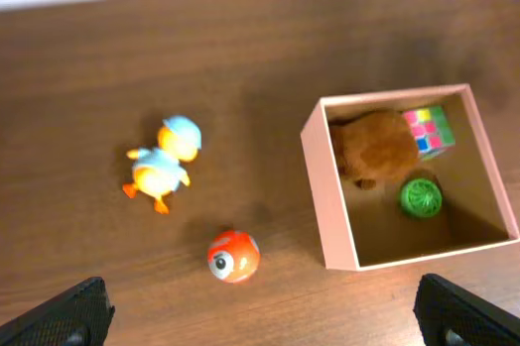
**Which side of the gripper, left or right, faces toward the orange-and-blue duck toy in the camera image?**
Left.

**If the gripper moved right, as seen from its wrist camera, would that carry it toward the multicoloured cube near (427, 120)?**
Yes.

**Would the orange-and-blue duck toy be left of centre in a horizontally flipped copy of this image?**
No.

**In the camera's view, would moving the gripper a little to the right bring it sideways nearer to the multicoloured cube near (427, 120)?**
Yes.

**If this image were a map with north pointing down, which of the orange-and-blue duck toy or the multicoloured cube near (427, 120) would lie further north?**
The orange-and-blue duck toy.

